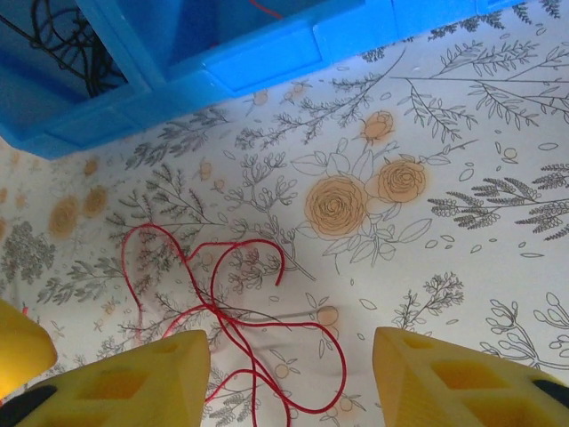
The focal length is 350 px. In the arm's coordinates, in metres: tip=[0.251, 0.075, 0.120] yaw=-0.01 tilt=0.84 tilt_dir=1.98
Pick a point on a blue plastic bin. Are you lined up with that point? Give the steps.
Blue plastic bin: pixel (155, 49)
Going straight down, the gripper lands at: (373, 334)
Error right in the image ≈ -0.103 m
Error up in the image ≈ 0.170 m
Image right, in the arm's axes = (cos(yaw), sin(yaw)) = (cos(-0.01), sin(-0.01)) = (1.000, -0.010)
Image up, in the arm's axes = (-sin(yaw), cos(yaw)) = (0.010, 1.000)
Move = error right × image right + error up × image up = -0.103 × (1.000, -0.010) + 0.170 × (0.010, 1.000) = (-0.101, 0.171) m
Target = tip + move = (0.251, 0.075) + (-0.101, 0.171) = (0.150, 0.246) m
Distance to move = √((-0.101)² + 0.171²) = 0.199 m
Lined up (within 0.02 m)? 0.199 ≥ 0.02, so no
